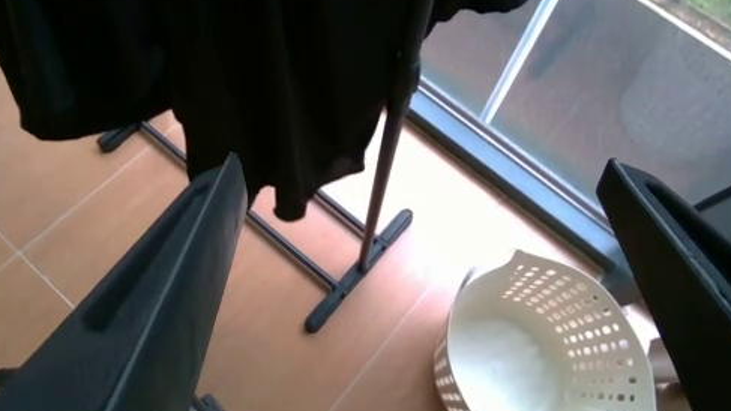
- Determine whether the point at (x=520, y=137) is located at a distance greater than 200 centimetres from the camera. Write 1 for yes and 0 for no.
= 0
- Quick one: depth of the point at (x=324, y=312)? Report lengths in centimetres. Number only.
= 117.1
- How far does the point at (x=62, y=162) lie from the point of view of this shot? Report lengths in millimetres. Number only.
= 1267
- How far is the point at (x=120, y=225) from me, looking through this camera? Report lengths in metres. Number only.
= 1.219
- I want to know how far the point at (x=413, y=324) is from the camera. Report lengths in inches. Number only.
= 47.6
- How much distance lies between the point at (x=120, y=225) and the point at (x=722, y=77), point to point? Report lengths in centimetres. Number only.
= 136.5
